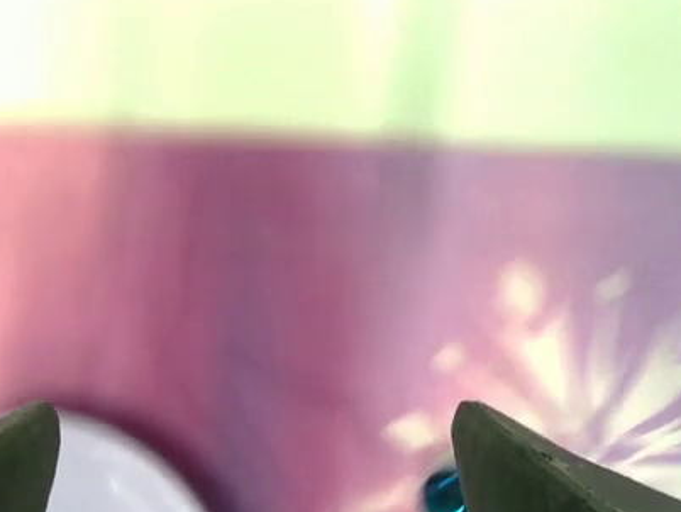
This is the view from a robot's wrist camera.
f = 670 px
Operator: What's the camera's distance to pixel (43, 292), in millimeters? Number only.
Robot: 350
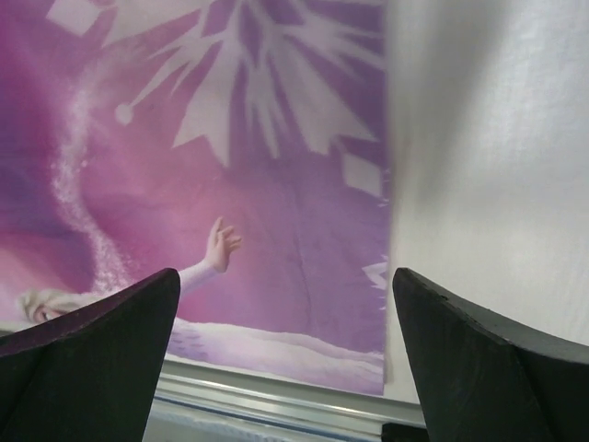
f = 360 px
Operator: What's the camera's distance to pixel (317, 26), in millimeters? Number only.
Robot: 128
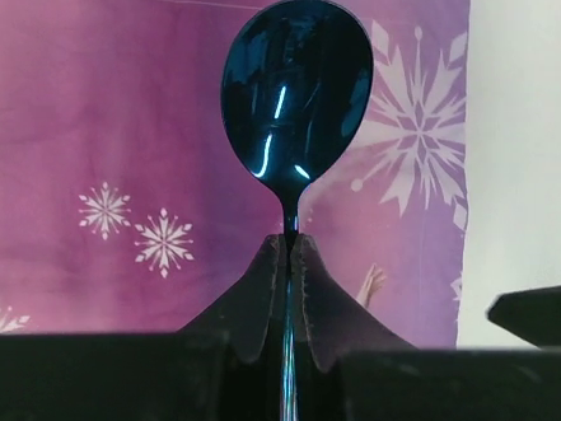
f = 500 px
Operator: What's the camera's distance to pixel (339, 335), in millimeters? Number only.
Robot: 79
